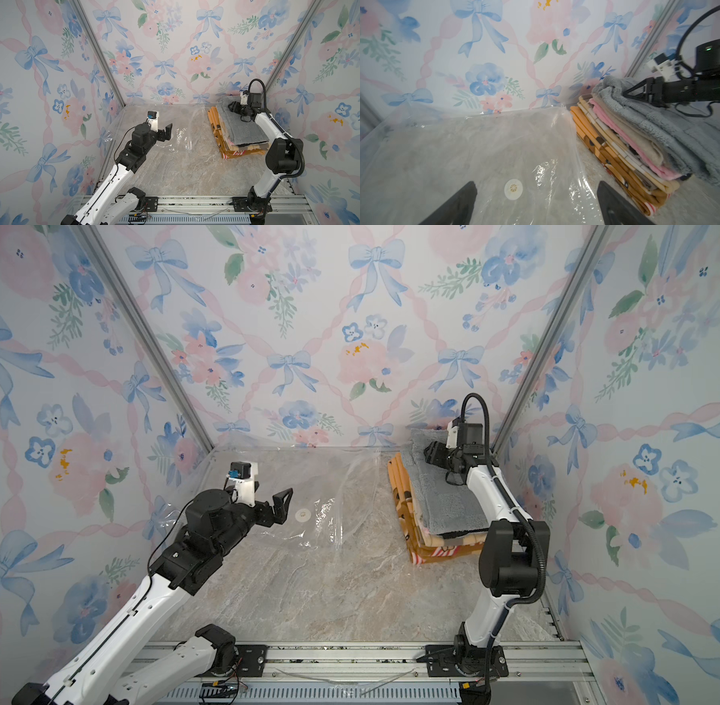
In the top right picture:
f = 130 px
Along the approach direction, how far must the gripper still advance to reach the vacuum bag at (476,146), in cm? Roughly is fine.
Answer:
30 cm ahead.
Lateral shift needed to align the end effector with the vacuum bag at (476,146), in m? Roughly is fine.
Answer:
It comes to 0.22 m to the left.
